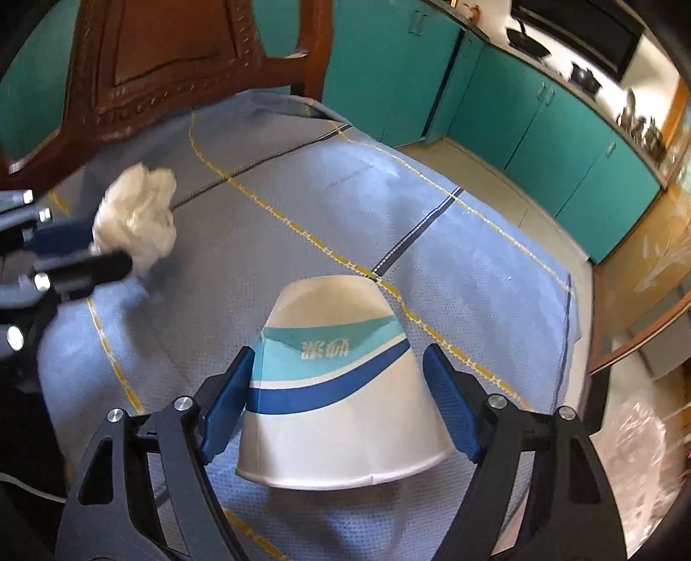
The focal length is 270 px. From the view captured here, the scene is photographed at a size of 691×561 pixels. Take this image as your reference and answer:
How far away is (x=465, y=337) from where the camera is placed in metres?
0.156

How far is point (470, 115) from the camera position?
3.956 feet

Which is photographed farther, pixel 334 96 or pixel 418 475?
pixel 334 96

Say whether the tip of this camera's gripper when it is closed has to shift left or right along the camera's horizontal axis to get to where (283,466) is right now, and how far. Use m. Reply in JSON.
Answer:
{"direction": "left", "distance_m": 0.022}

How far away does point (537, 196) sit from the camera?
1.186m

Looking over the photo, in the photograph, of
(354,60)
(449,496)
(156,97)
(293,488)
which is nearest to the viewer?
(293,488)

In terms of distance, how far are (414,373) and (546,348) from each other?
14.4 centimetres

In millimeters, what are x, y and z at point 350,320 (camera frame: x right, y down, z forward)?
(3, 16, 106)

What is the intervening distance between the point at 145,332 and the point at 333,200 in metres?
0.170

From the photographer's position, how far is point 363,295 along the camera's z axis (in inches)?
4.30

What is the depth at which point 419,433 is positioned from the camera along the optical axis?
0.278ft

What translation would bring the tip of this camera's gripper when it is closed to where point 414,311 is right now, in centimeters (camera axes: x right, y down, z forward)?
(4.4, -1.7, 3.2)

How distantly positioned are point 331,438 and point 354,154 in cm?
26.8

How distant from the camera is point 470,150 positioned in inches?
53.20

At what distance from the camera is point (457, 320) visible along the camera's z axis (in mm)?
163

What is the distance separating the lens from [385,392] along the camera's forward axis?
93 millimetres

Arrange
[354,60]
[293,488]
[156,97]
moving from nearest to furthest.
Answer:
[293,488] → [156,97] → [354,60]

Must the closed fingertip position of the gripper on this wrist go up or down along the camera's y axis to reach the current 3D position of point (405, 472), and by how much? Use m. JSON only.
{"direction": "down", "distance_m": 0.032}

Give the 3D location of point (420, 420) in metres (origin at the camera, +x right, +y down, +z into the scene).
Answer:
(0.030, 0.053, 0.088)

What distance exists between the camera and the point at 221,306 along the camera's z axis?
0.142 meters

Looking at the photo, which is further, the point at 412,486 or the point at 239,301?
the point at 239,301

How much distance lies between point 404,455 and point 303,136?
0.307 metres

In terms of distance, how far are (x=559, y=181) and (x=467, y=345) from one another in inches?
60.75

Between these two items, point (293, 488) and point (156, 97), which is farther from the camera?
point (156, 97)

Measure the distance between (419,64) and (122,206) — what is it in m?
1.102

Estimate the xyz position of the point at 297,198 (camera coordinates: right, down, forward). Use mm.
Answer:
(-37, -66, 208)

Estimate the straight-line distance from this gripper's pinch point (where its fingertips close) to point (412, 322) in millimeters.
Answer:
51
